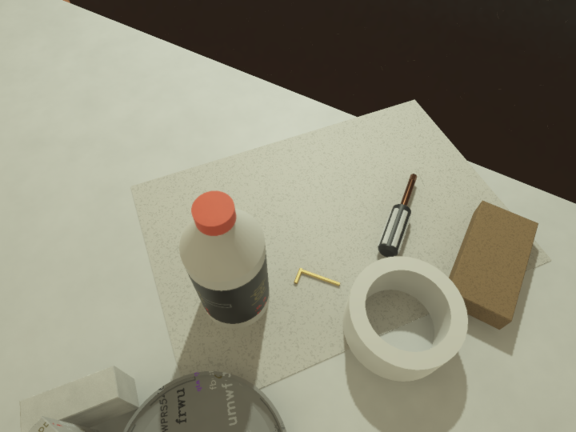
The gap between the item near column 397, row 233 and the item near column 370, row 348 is 19 mm.
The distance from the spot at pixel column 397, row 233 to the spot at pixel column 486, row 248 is 91 mm.
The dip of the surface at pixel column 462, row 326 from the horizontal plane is 0°.
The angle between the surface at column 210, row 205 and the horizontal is 0°.
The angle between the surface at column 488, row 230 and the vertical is 90°.
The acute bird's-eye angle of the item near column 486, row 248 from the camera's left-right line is 60°.
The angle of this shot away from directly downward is 33°.
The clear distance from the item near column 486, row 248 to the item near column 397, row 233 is 57 mm.
